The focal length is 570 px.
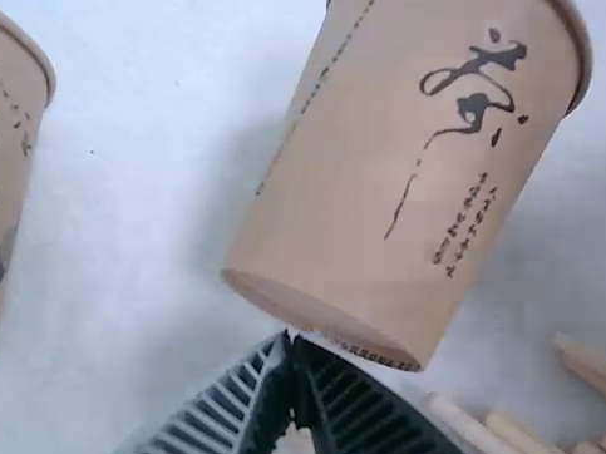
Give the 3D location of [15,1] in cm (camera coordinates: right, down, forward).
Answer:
(-11.6, -9.1, 23.5)

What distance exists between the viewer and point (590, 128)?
18.5cm

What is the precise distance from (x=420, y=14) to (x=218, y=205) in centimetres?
9.2

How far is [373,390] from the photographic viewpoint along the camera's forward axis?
4.22 inches

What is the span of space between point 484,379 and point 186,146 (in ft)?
0.40

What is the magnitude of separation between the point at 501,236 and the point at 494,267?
1.1 cm

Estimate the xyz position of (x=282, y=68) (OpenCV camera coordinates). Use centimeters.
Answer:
(-0.7, -5.7, 20.8)

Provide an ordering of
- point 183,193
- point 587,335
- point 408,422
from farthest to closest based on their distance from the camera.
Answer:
point 183,193 > point 587,335 > point 408,422

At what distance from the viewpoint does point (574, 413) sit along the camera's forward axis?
0.15 meters

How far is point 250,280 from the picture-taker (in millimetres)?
120

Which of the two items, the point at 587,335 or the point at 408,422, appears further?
the point at 587,335

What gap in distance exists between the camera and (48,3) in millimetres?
233

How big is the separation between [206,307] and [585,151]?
12.9cm

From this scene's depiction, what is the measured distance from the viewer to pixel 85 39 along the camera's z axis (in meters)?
0.22

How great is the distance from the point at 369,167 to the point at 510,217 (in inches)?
3.15

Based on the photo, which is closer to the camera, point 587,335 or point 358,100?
point 358,100

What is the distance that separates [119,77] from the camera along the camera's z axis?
0.21 metres

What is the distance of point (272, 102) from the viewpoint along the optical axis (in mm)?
201

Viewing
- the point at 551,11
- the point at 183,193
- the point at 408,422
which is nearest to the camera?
the point at 408,422

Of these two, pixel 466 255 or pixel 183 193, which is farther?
pixel 183 193

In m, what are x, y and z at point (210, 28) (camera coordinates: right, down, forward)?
(-0.035, -0.075, 0.219)

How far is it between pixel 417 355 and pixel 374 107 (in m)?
0.05

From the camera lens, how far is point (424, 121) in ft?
0.37
